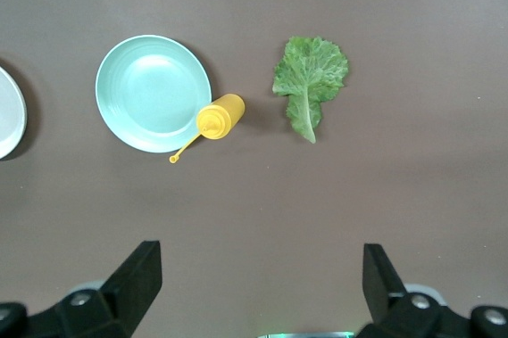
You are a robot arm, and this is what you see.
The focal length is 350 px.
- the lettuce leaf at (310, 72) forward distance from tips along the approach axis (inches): 16.5
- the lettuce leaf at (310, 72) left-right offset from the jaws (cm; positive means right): 5.1
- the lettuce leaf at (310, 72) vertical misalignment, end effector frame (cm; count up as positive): 9.9
